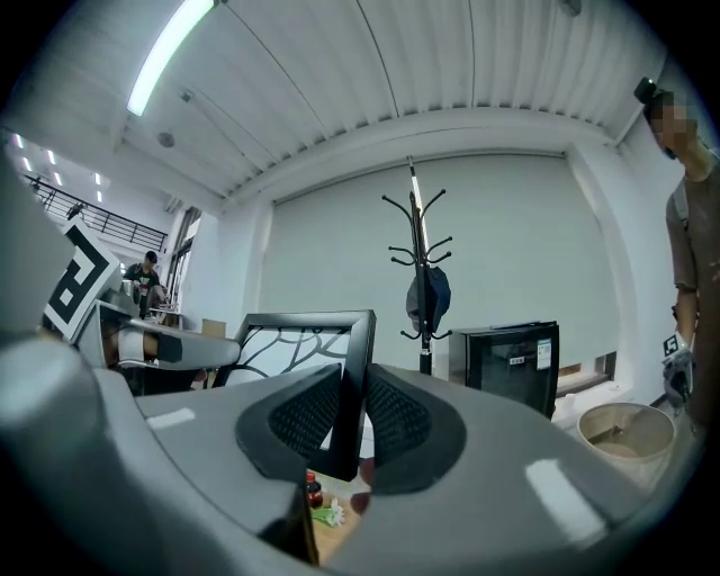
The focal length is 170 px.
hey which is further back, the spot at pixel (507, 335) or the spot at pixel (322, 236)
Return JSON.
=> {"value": "spot at pixel (322, 236)"}
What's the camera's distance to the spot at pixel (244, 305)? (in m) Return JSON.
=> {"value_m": 1.49}
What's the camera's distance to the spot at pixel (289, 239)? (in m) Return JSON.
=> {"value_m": 1.64}
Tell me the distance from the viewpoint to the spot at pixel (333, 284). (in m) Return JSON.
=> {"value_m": 1.36}
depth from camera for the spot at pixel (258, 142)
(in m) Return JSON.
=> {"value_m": 1.31}
